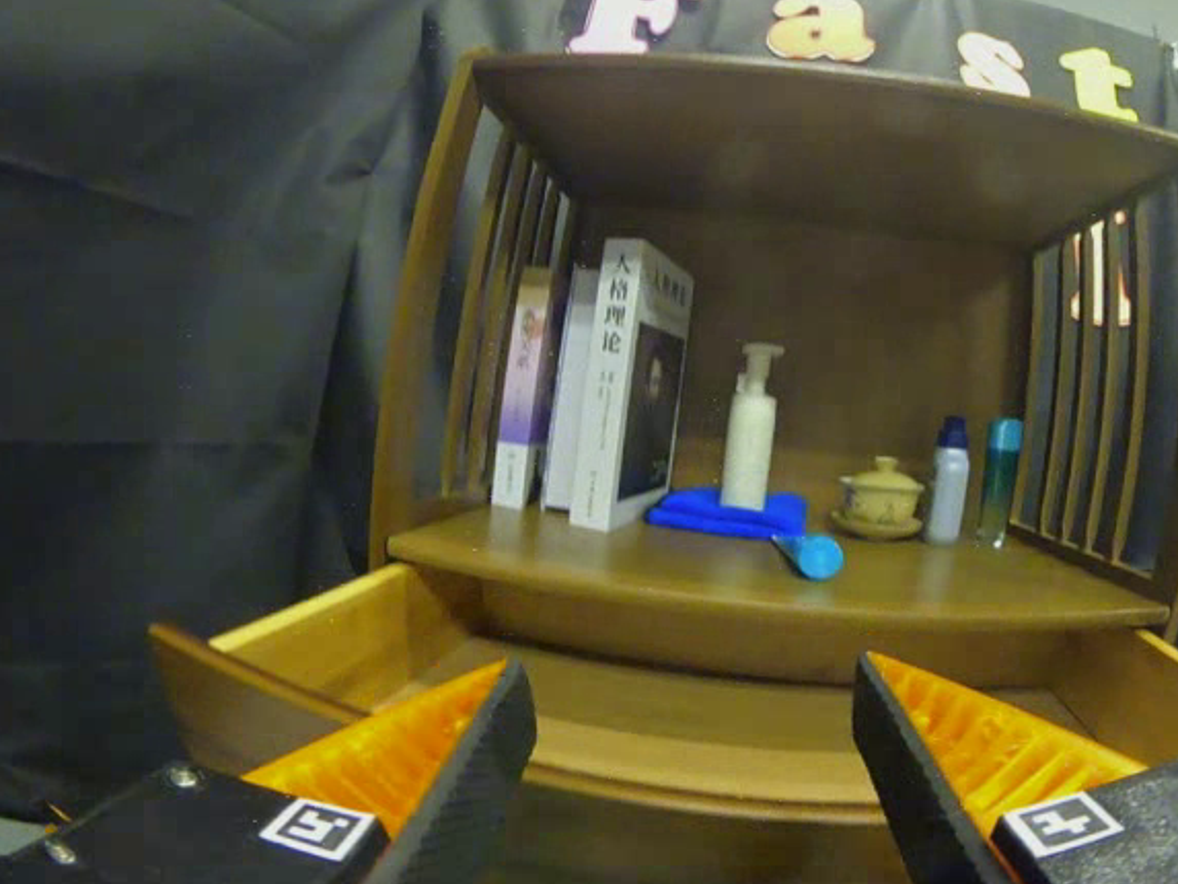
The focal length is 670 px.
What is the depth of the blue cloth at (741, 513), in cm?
57.7
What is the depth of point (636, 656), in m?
0.48
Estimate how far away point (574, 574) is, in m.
0.39
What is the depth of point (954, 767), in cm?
9.2
